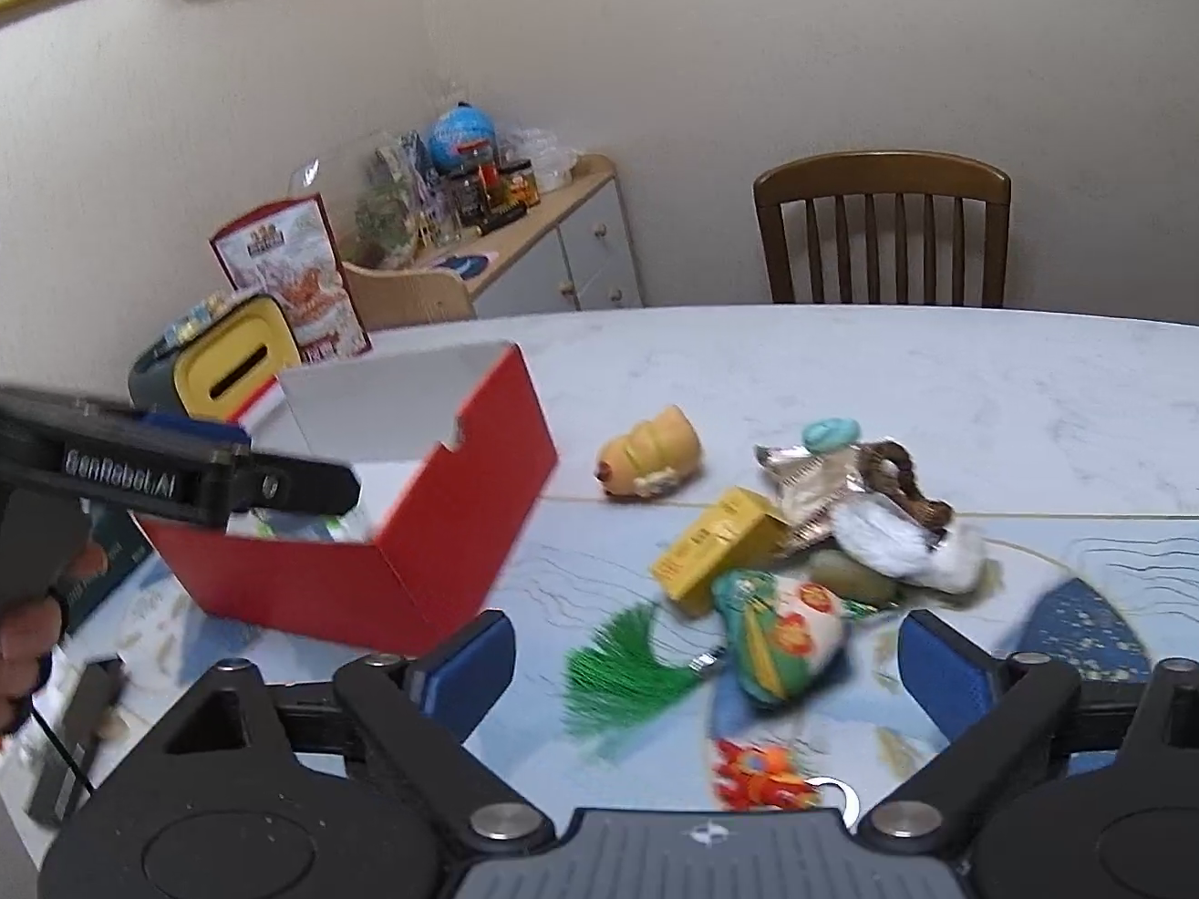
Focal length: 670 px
Between the snack bag and the yellow carton, the one lying at greater depth is the snack bag.
The distance separating the green tassel located at (619, 675) and the green pouch located at (783, 638) is roughly 0.108m.
The width of the yellow duck-like toy is 0.058m.
From where the picture was taken, the green pouch is about 0.342m away.
Between the yellow bin located at (227, 369) and the yellow carton located at (715, 547), the distance is 0.661m.
